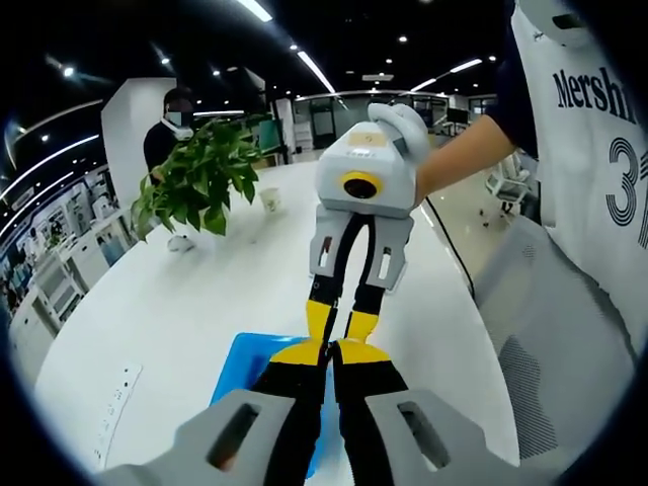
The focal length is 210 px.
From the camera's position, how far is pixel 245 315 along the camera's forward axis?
1.126ft

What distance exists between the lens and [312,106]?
530.3 centimetres

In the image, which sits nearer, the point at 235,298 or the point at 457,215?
the point at 235,298

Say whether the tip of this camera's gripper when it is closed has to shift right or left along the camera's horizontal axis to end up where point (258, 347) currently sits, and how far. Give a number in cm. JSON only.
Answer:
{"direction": "left", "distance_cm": 9.8}

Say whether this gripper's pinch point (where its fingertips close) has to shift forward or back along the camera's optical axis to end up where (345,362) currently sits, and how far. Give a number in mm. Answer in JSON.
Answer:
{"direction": "back", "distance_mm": 34}

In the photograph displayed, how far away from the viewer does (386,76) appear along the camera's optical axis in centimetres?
418.5

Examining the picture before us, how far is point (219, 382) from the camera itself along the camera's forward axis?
0.601 ft

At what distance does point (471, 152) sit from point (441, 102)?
654.7 centimetres

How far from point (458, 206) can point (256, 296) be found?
2.750 metres

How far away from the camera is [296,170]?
1.328m

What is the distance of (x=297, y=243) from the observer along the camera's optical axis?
1.747ft

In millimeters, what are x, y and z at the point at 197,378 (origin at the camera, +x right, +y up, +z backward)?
(-195, -200, -229)

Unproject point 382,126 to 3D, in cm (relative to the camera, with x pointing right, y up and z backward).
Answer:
(3.9, 8.6, -13.5)

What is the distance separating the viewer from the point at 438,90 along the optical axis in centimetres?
437.7

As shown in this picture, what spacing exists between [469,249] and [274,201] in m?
1.710

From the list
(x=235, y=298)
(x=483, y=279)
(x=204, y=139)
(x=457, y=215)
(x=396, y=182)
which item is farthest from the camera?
(x=457, y=215)

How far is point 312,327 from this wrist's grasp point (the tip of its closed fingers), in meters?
0.050

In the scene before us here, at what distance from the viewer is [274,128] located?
59.72 inches

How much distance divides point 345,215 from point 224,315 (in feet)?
1.000

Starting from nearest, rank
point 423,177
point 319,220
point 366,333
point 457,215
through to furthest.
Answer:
point 366,333 → point 319,220 → point 423,177 → point 457,215

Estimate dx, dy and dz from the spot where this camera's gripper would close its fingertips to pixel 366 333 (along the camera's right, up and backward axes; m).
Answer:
(0.025, -0.010, -0.036)

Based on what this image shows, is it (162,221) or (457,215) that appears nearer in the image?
(162,221)

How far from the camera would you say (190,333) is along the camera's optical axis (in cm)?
30.5

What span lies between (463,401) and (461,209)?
8.805ft

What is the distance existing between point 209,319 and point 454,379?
0.408 metres

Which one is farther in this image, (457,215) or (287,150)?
(457,215)

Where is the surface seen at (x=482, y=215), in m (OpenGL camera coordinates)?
(1.875, 0.354, -2.093)
